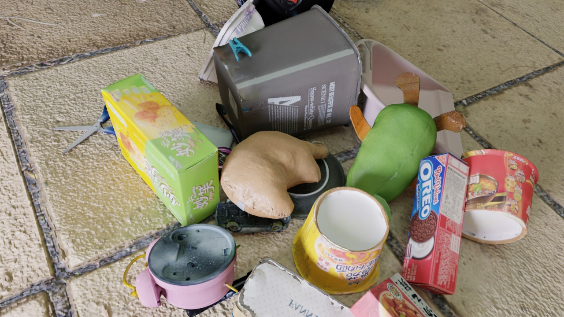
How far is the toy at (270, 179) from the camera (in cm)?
66.5
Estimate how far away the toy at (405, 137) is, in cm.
69.4
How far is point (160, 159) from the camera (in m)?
0.602
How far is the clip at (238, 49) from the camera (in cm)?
68.1
